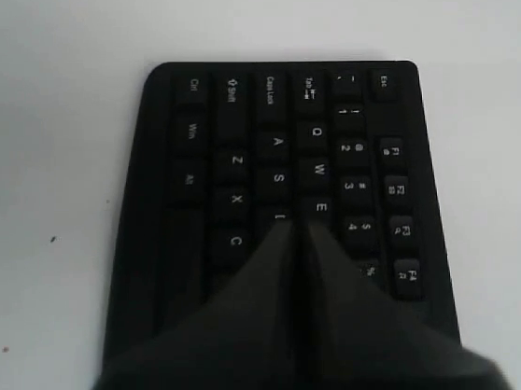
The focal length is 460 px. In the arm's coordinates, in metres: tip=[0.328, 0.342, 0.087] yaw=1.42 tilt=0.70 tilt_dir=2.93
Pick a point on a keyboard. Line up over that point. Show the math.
Keyboard: pixel (246, 146)
Going straight down, the gripper lands at: (280, 290)
Gap right in the image ≈ -0.018 m
Gap up in the image ≈ 0.065 m
Image right, in the arm's axes = (cos(yaw), sin(yaw)) = (cos(1.42), sin(1.42)) = (0.150, 0.989)
Image up, in the arm's axes = (-sin(yaw), cos(yaw)) = (-0.989, 0.150)
Move = gap right · image right + gap up · image up = -0.018 · (0.150, 0.989) + 0.065 · (-0.989, 0.150) = (-0.067, -0.008) m
Target = tip + move = (0.328, 0.342) + (-0.067, -0.008) = (0.261, 0.334) m
Length of the move = √((-0.067)² + (-0.008)²) = 0.067 m
Already lined up (within 0.02 m)? 0.067 ≥ 0.02, so no
